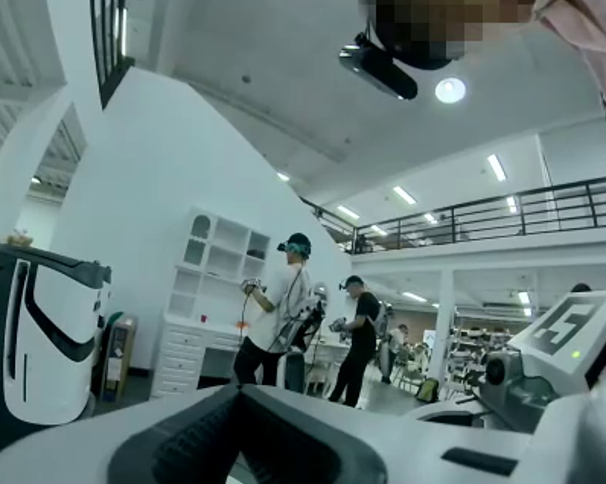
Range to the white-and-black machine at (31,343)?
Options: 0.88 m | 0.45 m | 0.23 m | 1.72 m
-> 0.45 m
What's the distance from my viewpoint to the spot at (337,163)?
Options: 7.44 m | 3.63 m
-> 7.44 m
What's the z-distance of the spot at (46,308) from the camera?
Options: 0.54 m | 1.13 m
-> 0.54 m
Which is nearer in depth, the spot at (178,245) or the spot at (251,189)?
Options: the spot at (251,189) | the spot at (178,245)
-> the spot at (178,245)
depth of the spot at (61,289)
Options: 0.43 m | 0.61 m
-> 0.61 m
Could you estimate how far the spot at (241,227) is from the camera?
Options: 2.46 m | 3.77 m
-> 2.46 m
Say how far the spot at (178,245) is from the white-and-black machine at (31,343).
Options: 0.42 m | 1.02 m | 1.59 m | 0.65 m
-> 1.59 m
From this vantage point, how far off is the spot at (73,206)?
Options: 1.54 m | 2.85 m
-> 1.54 m
